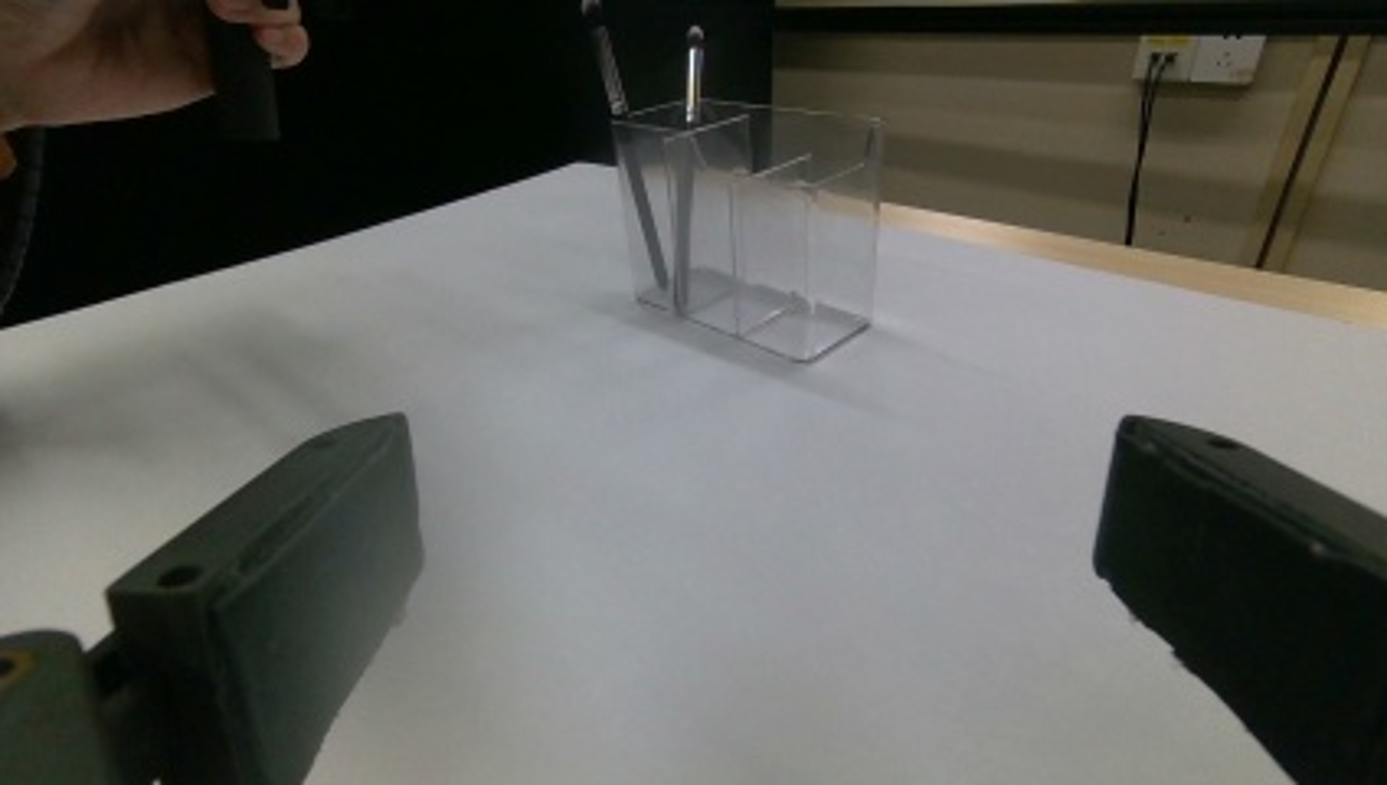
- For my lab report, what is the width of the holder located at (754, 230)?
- 12.9 centimetres.
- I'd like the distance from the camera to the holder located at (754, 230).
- 31.4 centimetres.
